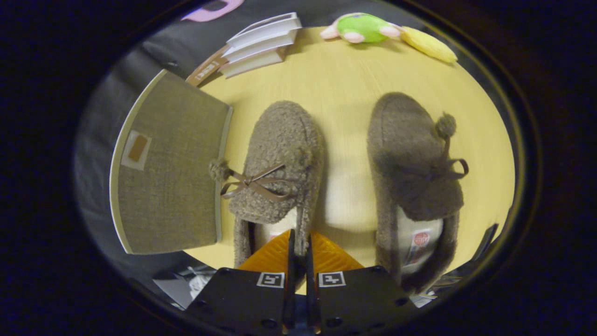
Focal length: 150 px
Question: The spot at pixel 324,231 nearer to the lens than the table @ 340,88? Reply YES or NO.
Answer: YES

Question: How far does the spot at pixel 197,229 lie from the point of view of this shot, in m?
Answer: Somewhere near 0.166 m.

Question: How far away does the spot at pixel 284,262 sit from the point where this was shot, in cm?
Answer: The depth is 8.4 cm.

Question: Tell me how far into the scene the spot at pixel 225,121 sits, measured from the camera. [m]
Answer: Depth: 0.236 m.

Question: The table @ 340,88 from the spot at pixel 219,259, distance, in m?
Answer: ~0.364 m

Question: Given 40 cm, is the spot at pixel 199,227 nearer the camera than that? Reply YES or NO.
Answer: YES

